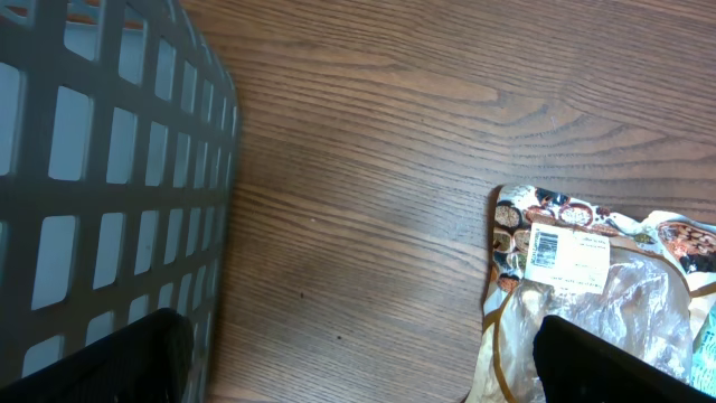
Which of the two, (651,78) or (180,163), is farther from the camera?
(651,78)

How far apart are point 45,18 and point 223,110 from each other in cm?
15.7

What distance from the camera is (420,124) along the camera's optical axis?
29.0cm

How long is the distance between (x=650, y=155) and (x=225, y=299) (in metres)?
0.358

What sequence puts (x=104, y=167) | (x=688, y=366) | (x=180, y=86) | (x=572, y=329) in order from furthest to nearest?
1. (x=688, y=366)
2. (x=180, y=86)
3. (x=104, y=167)
4. (x=572, y=329)

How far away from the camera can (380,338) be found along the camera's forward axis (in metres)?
0.291

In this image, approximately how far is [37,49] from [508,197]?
0.264 m

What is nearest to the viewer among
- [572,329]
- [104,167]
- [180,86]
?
[572,329]

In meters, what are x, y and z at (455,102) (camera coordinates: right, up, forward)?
(0.076, 0.080, 0.289)

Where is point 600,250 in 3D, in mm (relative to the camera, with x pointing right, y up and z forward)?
(162, -32, 243)

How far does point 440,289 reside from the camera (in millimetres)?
288

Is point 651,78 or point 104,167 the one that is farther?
point 651,78

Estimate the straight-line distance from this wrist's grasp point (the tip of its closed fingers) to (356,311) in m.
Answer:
0.204

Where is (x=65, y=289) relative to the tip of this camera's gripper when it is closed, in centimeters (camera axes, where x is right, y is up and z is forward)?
(-9.3, 0.6, 2.0)

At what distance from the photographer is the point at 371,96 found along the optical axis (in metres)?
0.293

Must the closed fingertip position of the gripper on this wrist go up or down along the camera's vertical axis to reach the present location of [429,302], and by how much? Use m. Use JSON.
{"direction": "down", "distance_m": 0.045}

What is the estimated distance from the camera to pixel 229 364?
299mm

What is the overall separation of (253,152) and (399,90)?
0.425ft

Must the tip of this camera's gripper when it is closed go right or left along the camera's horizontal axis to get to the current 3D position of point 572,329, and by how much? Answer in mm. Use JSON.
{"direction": "right", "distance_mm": 50}

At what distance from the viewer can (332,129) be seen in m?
0.294

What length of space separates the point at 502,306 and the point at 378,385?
117mm

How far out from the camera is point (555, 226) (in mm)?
253

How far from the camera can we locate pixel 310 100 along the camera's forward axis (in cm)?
29.5

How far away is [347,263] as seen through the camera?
0.293m

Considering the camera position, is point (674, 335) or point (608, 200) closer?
point (674, 335)

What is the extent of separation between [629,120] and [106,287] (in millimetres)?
352

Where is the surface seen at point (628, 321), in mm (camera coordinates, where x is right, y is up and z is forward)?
(180, -80, 241)
